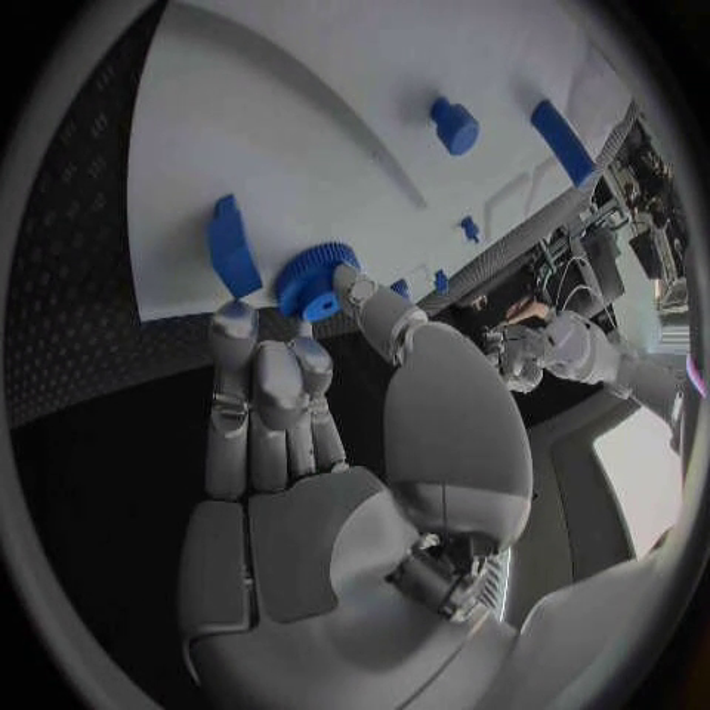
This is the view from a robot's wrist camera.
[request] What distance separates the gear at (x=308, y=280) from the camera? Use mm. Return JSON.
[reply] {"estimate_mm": 117}
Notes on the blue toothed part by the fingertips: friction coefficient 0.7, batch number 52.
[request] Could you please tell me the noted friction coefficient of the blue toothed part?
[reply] Its noted friction coefficient is 0.7.
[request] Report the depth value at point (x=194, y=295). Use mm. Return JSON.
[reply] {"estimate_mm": 88}
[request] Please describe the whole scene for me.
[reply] A grey robotic hand reaches towards a pale work surface holding several blue parts, including a toothed gear near its fingertips. Another robotic arm and some cluttered equipment are visible on the right. The round, dark border suggests a wide-angle lens.
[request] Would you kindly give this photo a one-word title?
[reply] Robotics
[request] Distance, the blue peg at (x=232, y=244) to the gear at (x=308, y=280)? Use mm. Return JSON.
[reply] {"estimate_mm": 67}
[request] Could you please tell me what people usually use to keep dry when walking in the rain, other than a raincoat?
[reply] An umbrella
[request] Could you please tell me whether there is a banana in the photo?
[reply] No, there isn't.
